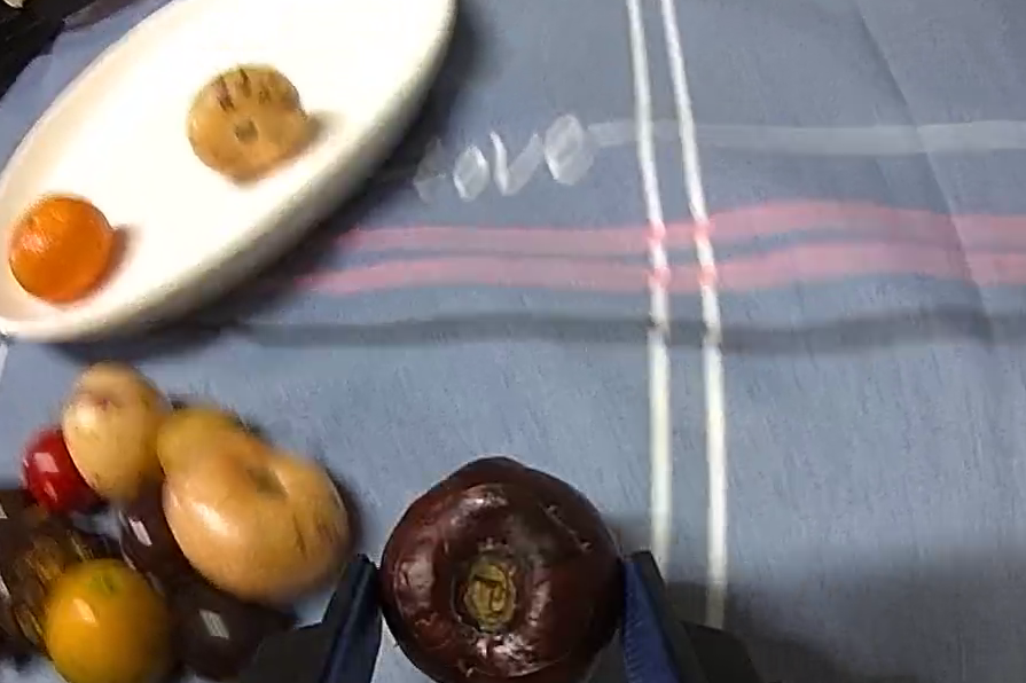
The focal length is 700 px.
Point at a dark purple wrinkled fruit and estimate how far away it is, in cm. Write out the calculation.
Pixel: (498, 568)
Edge pixels: (403, 517), (601, 649)
Span in the image = sqrt((601 - 403)^2 + (649 - 517)^2) = 238 px
True span: about 4.0 cm
Distance = focal length * true span / span in the image = 700 * 4.0 / 238 = 11.8 cm
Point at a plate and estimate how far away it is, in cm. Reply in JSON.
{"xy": [357, 15], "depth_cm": 29.7}
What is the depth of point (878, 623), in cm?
12.8
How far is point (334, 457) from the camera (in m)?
0.192
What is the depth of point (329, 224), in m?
0.239
